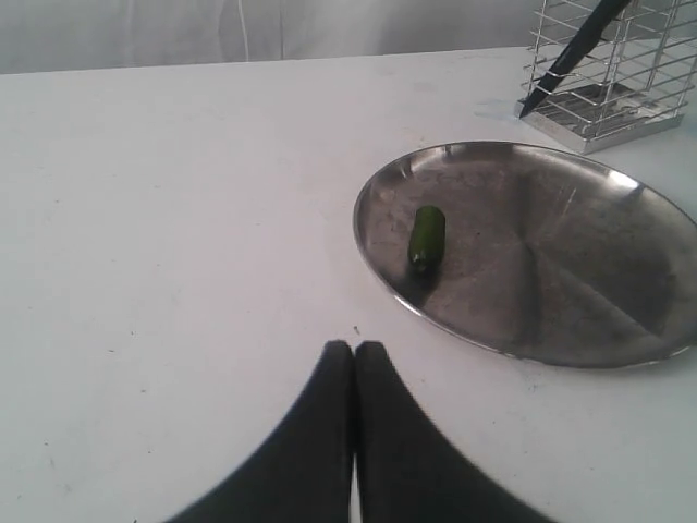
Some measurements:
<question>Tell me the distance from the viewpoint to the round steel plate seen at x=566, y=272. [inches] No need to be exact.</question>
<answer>15 inches</answer>
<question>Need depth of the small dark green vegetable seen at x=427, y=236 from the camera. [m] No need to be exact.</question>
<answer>0.36 meters</answer>
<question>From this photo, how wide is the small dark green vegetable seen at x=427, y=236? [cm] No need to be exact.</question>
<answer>2 centimeters</answer>
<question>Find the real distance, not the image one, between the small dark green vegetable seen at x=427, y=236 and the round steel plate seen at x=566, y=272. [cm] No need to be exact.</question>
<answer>10 centimeters</answer>
